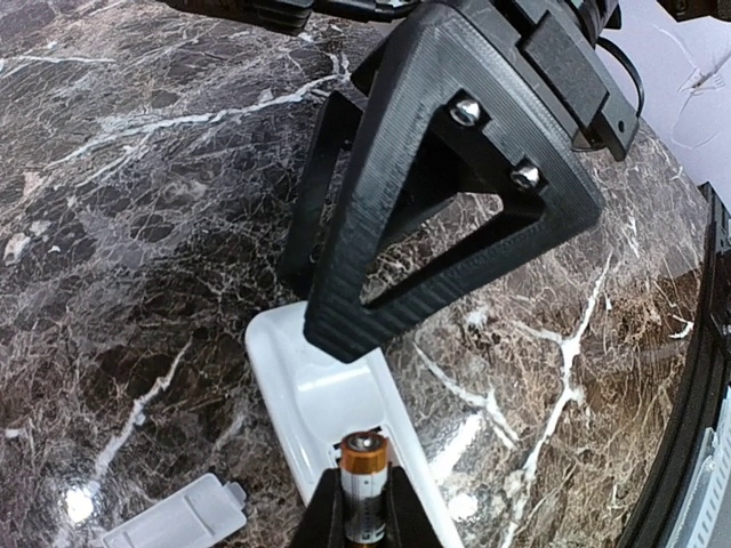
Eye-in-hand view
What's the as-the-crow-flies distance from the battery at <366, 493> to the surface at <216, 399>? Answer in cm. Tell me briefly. That's roughly 8.4 cm.
